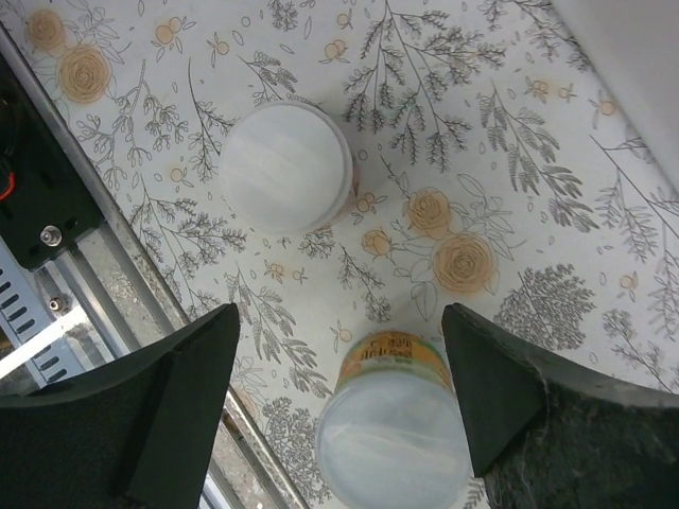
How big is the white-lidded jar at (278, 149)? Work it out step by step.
Physical span ≈ 6.4 cm
Endpoints: (264, 105), (306, 231)
Apparent span = √((306 − 264)² + (231 − 105)²) = 133 px
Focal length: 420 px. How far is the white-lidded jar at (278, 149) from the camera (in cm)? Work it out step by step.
Distance from the camera = focal length × physical span ÷ apparent span = 420 × 6.4 ÷ 133 = 20.2 cm
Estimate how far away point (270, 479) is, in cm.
29.7
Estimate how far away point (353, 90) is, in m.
0.267
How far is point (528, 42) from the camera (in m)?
0.252
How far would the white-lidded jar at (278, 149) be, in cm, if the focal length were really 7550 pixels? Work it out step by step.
Distance from the camera = focal length × physical span ÷ apparent span = 7550 × 6.4 ÷ 133 = 363.3 cm
